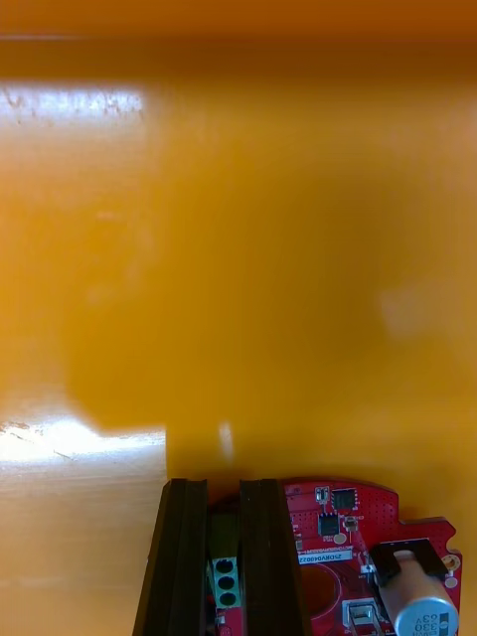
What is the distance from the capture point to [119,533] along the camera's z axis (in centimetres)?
10.7

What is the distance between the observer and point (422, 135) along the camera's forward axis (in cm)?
7.5

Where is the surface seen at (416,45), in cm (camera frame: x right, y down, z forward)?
(3.4, -4.7, 6.9)

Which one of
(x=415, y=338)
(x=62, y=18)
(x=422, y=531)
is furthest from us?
(x=422, y=531)

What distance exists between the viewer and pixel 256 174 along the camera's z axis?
0.075m

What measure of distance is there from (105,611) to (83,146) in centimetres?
13.3

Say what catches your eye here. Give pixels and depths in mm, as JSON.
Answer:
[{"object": "metal-capped component", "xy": [417, 605], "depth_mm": 99}]

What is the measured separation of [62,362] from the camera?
86 mm

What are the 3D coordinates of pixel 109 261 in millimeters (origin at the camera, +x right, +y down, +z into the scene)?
(-24, -9, 79)

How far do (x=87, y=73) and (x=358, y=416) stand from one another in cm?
9.5

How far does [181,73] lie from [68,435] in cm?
8.2

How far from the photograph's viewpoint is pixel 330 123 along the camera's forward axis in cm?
7.3

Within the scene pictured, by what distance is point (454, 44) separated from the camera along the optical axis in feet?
0.229

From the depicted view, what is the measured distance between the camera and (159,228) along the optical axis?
0.077 m

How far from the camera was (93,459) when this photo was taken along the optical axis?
97mm

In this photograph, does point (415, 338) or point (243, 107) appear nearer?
point (243, 107)

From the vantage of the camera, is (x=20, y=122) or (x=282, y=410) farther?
(x=282, y=410)
